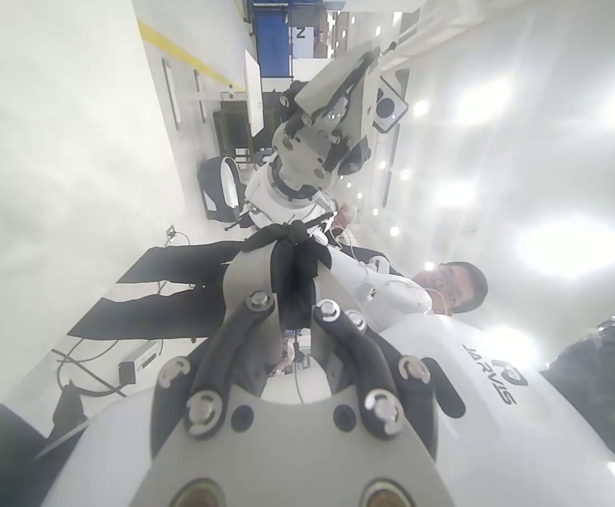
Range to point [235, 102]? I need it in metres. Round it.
2.84 metres.
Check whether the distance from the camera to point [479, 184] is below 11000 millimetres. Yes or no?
Yes.
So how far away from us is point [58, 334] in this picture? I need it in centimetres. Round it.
31 centimetres.
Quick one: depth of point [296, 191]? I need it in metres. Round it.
0.27 metres.
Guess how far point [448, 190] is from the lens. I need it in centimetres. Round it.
519 centimetres.
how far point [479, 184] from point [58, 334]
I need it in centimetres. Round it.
596 centimetres.
